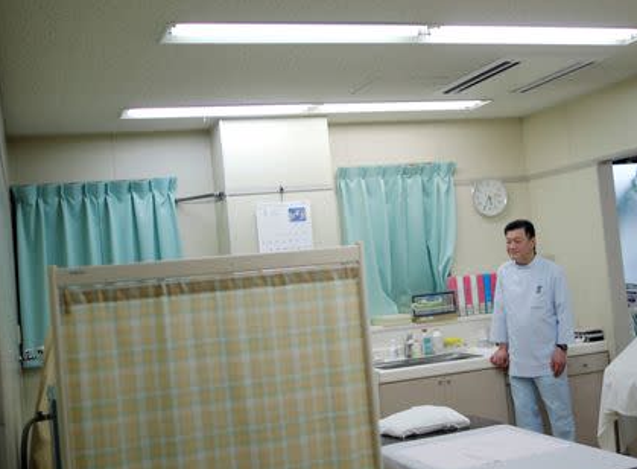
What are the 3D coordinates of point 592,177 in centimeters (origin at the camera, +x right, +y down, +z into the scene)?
(188, -39, 577)

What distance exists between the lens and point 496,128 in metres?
6.44

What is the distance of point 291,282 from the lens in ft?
7.39

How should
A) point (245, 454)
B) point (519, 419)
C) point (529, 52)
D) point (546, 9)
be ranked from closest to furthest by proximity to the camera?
point (245, 454)
point (546, 9)
point (529, 52)
point (519, 419)

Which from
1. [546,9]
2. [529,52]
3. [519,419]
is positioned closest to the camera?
[546,9]

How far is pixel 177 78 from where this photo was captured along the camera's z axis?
4259 mm

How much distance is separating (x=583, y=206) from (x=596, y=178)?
0.25 metres

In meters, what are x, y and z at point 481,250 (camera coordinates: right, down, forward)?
(1.21, 0.12, 6.32)

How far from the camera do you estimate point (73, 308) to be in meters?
2.10

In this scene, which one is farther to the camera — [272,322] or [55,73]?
[55,73]

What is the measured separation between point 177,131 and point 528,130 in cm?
267

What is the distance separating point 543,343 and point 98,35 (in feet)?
10.4

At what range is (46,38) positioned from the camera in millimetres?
3436

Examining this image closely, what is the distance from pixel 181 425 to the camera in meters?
2.12

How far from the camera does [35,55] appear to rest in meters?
3.65

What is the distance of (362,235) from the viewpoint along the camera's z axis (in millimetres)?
5946

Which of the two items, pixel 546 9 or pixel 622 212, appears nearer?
pixel 546 9

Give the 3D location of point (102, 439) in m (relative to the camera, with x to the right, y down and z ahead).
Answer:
(-0.51, 0.48, 2.07)

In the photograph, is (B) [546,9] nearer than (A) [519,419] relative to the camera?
Yes

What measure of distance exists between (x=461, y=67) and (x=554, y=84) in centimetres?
101

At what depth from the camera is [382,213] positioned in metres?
6.02

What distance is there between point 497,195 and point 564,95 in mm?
981

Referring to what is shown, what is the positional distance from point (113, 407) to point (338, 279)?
25.6 inches
